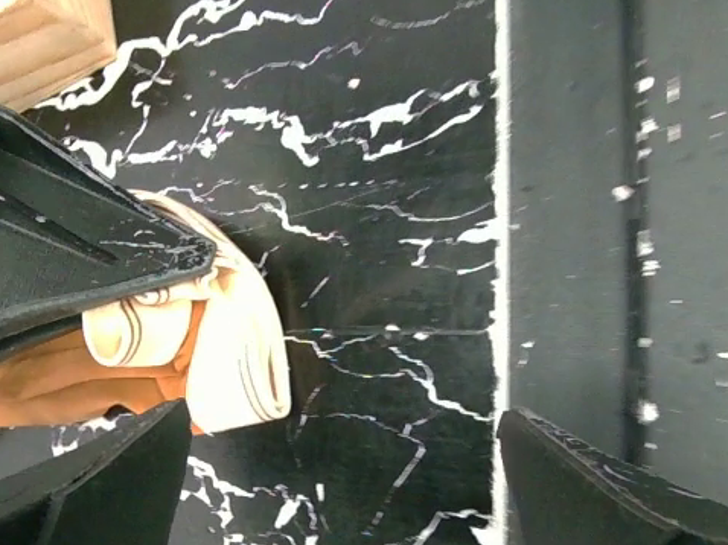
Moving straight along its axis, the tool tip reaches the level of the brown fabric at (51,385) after 6.4 cm.
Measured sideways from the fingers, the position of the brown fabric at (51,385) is 12.4 cm left.
